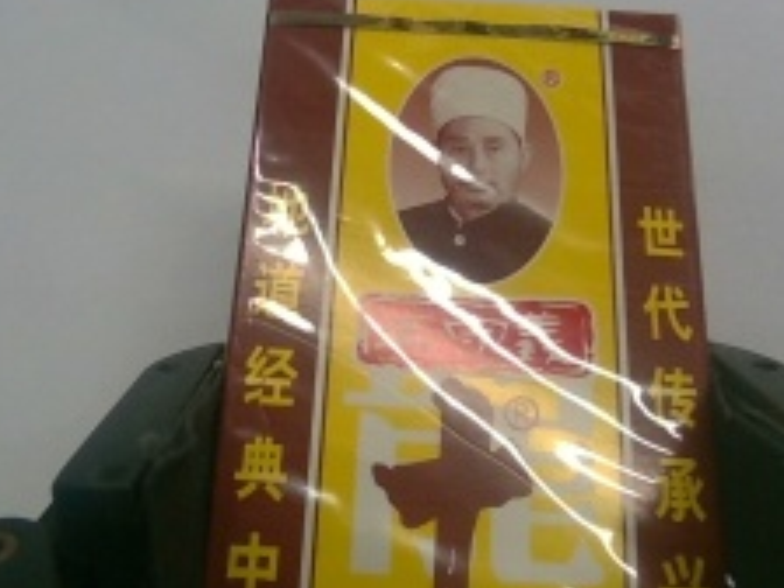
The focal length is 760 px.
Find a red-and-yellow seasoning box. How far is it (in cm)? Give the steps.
Pixel: (467, 568)
Endpoints: (225, 383), (705, 383)
Size in pixels = 705 - 225 = 480 px
True size ~ 5.5 cm
Depth = focal length * true size / size in pixels = 760 * 5.5 / 480 = 8.7 cm
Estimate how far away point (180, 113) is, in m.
0.176
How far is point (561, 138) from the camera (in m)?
0.097
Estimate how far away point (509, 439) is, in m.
0.086
